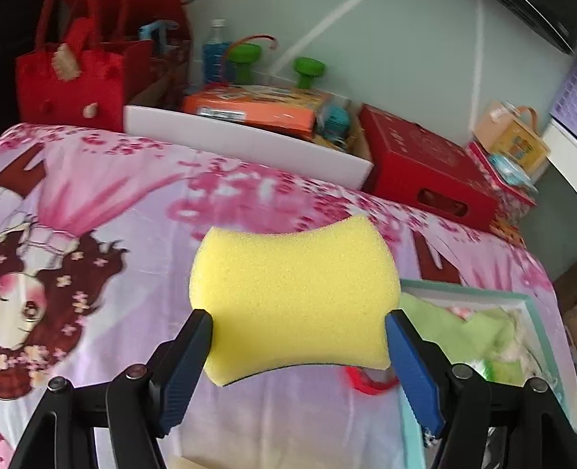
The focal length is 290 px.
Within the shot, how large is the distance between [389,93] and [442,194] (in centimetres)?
30.1

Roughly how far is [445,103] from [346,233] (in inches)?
28.27

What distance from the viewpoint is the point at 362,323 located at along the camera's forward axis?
0.371 feet

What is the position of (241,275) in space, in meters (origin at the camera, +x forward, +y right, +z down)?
(0.117, -0.019, 0.017)

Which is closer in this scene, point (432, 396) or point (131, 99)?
point (432, 396)

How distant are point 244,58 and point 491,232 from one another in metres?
0.701

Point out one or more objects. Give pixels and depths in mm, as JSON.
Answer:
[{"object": "tray", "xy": [529, 306], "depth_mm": 341}, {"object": "yellow sponge", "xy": [295, 299], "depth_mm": 114}, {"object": "bedsheet", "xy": [108, 207], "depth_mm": 281}]

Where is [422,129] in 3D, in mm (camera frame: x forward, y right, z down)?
(667, 350, -277)

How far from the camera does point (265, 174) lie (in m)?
0.402

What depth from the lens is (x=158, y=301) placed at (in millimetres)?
233

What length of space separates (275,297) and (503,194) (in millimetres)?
735

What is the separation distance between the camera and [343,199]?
412 millimetres

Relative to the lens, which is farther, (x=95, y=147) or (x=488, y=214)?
(x=488, y=214)

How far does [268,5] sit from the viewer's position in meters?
0.498

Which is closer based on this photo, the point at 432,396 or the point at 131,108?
the point at 432,396

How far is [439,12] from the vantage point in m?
0.461

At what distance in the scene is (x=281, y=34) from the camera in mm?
550

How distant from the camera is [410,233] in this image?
40.4cm
